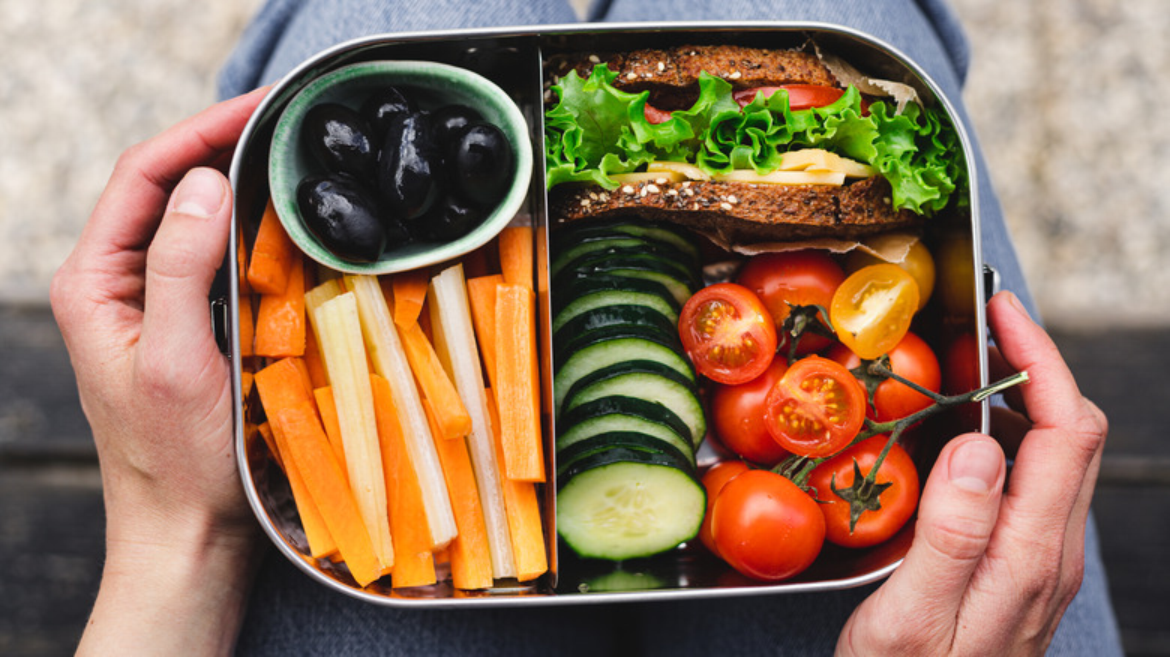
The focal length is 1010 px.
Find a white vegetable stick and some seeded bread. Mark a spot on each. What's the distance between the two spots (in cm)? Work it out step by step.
White vegetable stick: pixel (476, 405), depth ~ 30.2 cm
Seeded bread: pixel (744, 207), depth ~ 29.2 cm
Difference across the image ~ 9.8 cm
Depth difference = 30.2 - 29.2 = 1.0 cm
Distance = sqrt(difference across the image**2 + depth difference**2) = sqrt(9.8**2 + 1.0**2) = 9.9 cm
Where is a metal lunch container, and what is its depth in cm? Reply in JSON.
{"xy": [525, 89], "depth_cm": 31.6}
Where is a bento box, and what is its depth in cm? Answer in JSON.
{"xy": [540, 233], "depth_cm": 30.0}
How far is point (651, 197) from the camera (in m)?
0.295
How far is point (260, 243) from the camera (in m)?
0.287
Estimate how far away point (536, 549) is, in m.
0.295
